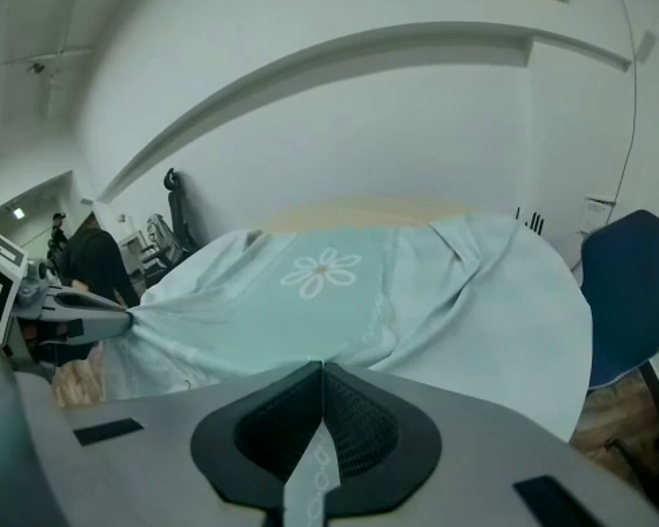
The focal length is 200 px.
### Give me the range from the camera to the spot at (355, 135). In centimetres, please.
The estimated depth of the spot at (355, 135) from the camera is 94.8 centimeters.

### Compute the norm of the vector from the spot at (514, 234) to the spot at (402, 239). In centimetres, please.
From the spot at (514, 234) to the spot at (402, 239) it is 25.6 centimeters.

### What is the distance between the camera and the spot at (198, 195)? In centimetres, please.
The spot at (198, 195) sits 148.9 centimeters from the camera.

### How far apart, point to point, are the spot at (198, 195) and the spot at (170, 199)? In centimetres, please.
The spot at (198, 195) and the spot at (170, 199) are 30.8 centimeters apart.

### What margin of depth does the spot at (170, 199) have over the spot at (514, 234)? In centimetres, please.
Along the optical axis, the spot at (170, 199) is offset behind the spot at (514, 234) by 113.3 centimeters.

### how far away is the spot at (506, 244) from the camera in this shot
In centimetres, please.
Measured from the camera, the spot at (506, 244) is 33.3 centimeters away.

